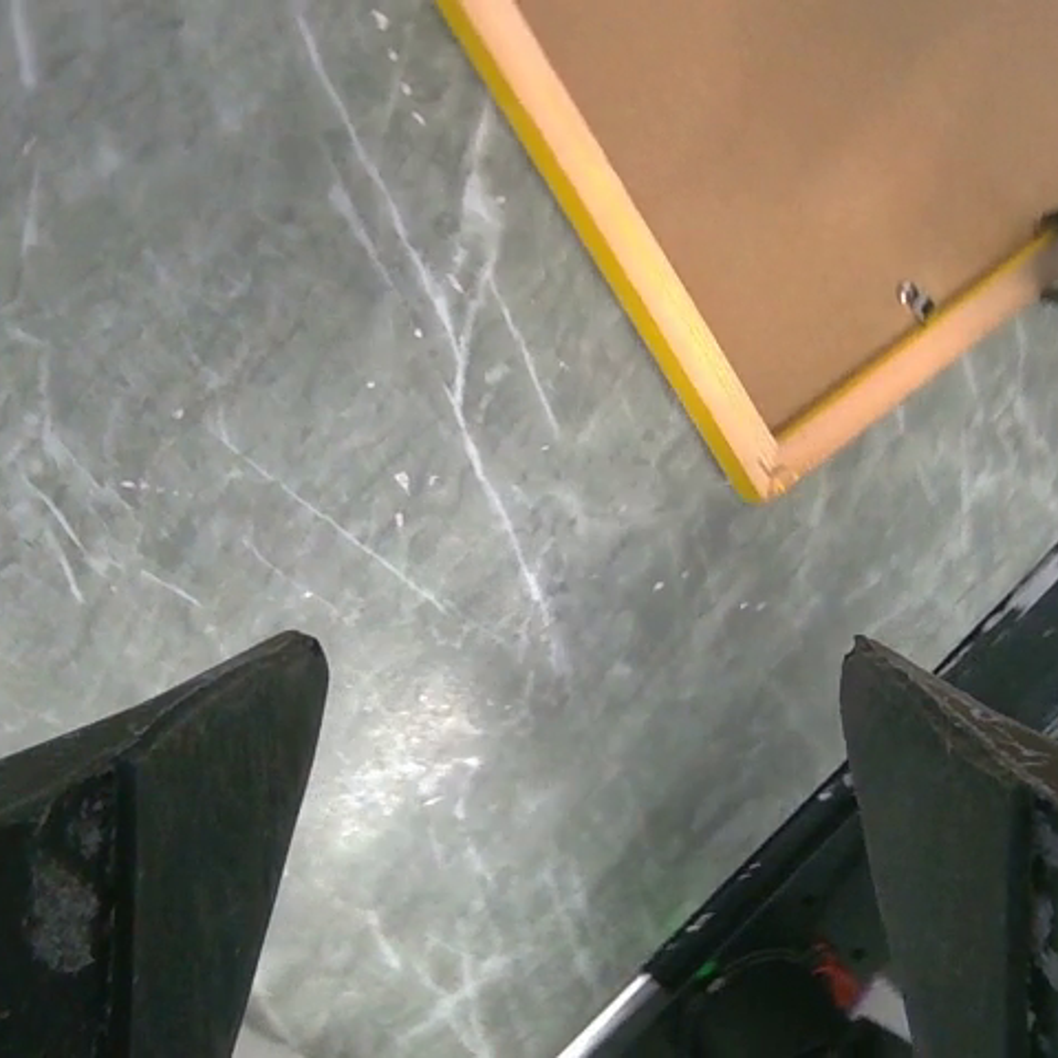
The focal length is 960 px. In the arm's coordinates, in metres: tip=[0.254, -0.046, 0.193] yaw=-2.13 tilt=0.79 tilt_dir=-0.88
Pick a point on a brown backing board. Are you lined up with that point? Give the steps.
Brown backing board: at (836, 144)
Where the gripper would land, going straight down: (439, 508)
Error right in the image ~ 0.142 m
Error up in the image ~ 0.128 m
Image right, in the arm's axes = (cos(yaw), sin(yaw)) = (cos(-2.13), sin(-2.13)) = (-0.531, -0.848)
Image up, in the arm's axes = (-sin(yaw), cos(yaw)) = (0.848, -0.531)
Move = error right * image right + error up * image up = 0.142 * (-0.531, -0.848) + 0.128 * (0.848, -0.531) = (0.033, -0.188) m
New position = tip + move = (0.254, -0.046) + (0.033, -0.188) = (0.287, -0.234) m
Distance to move = sqrt(0.033**2 + (-0.188)**2) = 0.191 m
Lined up (within 0.02 m)? 0.191 >= 0.02, so no
